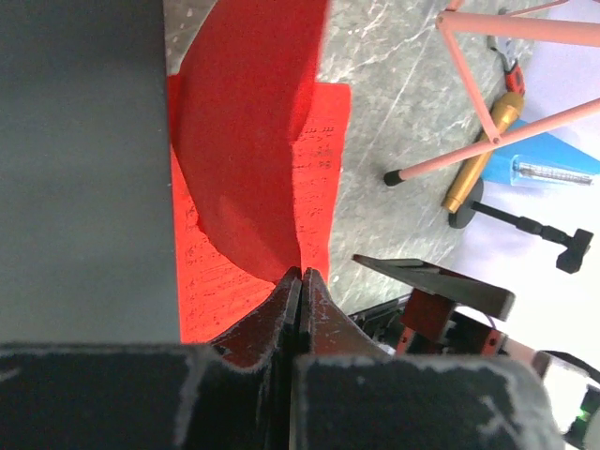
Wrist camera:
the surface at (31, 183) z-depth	218 millimeters
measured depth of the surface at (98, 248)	257 millimeters
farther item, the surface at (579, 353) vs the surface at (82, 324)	the surface at (579, 353)
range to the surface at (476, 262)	892 millimeters
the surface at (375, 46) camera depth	429 millimeters
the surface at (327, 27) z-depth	374 millimeters
